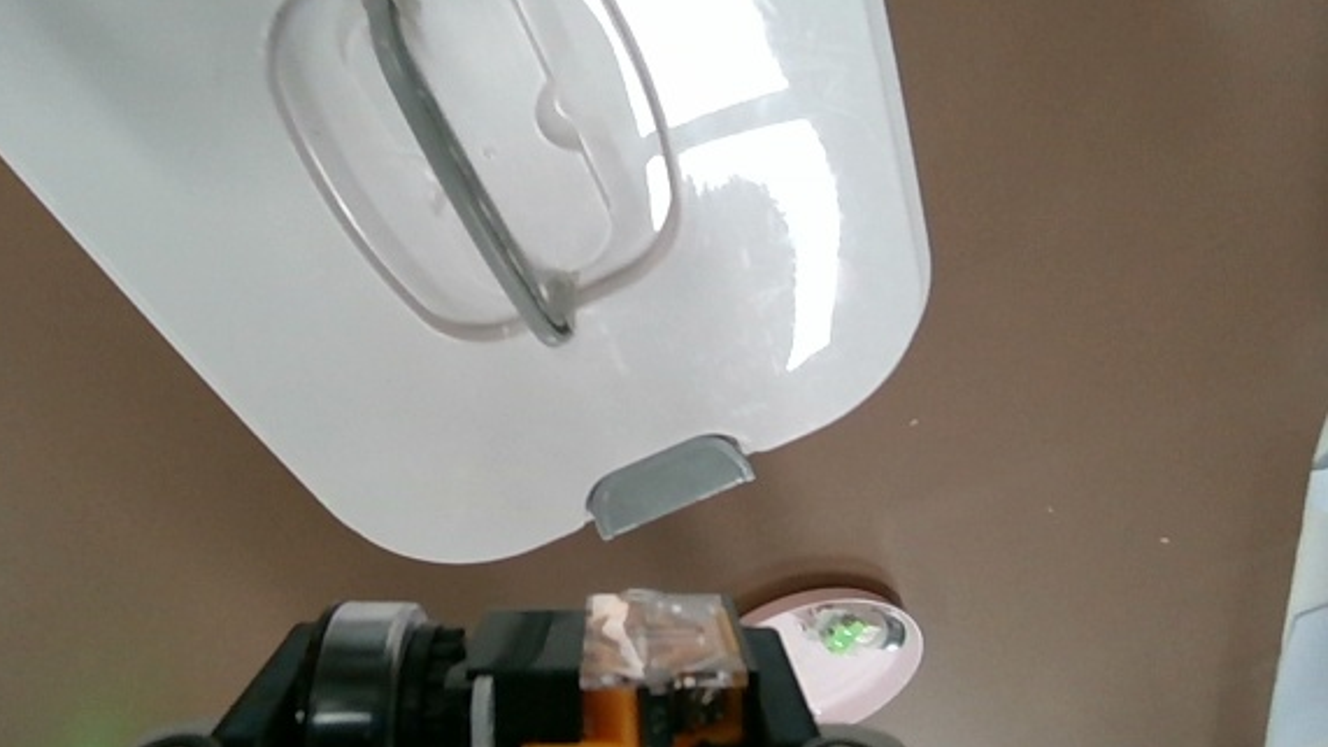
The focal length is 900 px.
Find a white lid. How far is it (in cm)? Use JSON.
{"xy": [189, 15], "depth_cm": 22.5}
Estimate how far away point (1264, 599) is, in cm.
77.4
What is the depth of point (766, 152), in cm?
27.3
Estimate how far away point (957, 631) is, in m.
0.719
